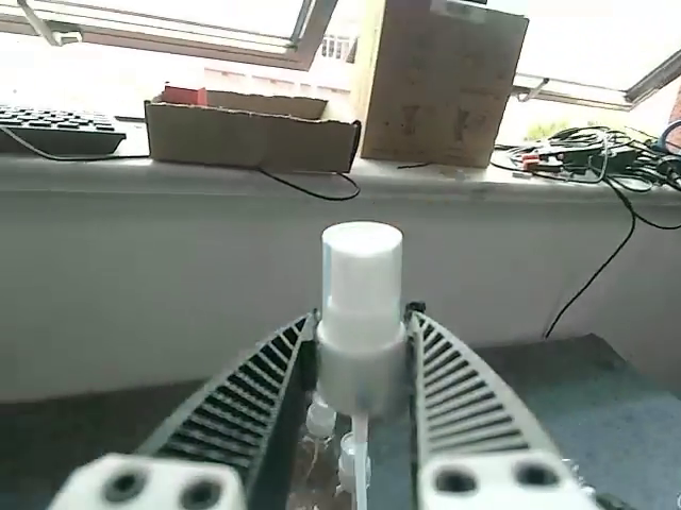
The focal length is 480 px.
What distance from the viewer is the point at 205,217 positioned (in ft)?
1.58

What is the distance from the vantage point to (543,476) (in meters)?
0.08

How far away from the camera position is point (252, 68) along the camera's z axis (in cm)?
88.7

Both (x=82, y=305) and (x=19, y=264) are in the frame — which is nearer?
(x=19, y=264)

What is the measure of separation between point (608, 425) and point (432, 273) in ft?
0.93

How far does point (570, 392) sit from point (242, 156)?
0.53 metres

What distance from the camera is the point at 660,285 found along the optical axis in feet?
2.75

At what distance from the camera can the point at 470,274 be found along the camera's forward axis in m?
0.66

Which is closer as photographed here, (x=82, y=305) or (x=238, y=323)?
(x=82, y=305)

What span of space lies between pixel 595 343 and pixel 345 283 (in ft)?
2.62

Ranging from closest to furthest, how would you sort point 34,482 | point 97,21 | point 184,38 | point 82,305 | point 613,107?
point 34,482
point 82,305
point 97,21
point 184,38
point 613,107

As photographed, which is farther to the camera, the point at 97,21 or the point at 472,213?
the point at 97,21

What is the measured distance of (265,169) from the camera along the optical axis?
44.3cm

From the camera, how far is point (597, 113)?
128.3cm

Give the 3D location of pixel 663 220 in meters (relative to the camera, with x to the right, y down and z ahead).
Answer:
(0.501, -0.054, 0.748)

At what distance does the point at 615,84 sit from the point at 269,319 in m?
1.16

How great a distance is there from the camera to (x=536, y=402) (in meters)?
0.62

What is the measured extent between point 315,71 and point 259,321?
580 mm

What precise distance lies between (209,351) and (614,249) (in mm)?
617

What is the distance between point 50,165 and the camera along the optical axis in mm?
375

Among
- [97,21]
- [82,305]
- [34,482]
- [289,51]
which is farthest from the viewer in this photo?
[289,51]

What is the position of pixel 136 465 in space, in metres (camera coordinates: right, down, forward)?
(-0.033, 0.034, 0.077)

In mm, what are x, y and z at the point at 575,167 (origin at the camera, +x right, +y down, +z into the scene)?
(329, -124, 678)
